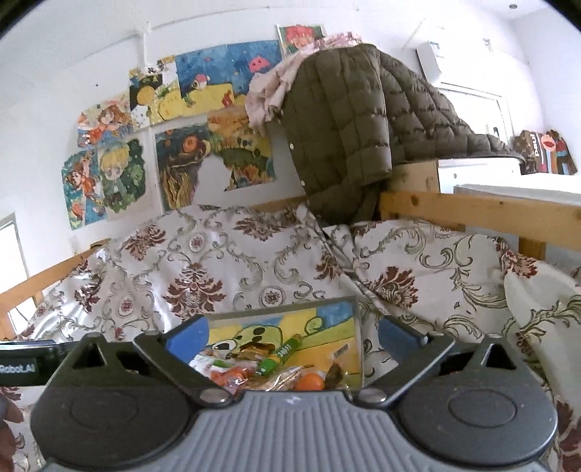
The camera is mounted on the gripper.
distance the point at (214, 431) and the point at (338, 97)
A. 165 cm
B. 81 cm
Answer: B
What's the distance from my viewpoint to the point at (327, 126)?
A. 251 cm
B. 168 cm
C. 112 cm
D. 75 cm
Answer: D
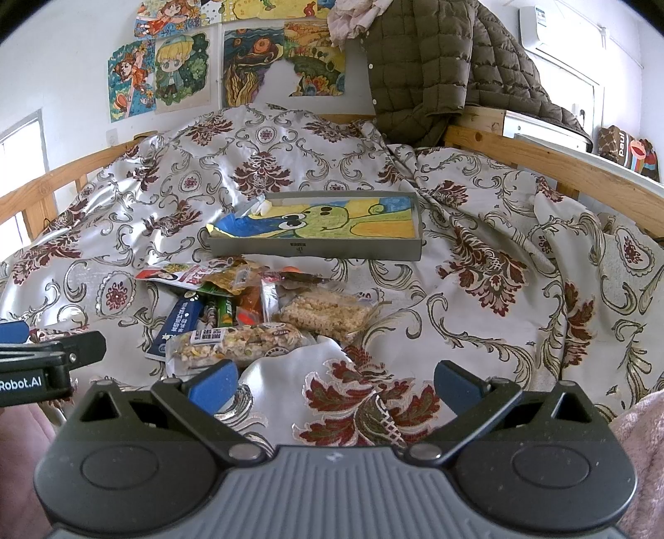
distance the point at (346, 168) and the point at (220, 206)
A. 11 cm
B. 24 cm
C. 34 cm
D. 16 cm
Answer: C
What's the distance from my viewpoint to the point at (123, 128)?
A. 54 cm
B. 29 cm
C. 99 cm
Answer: C
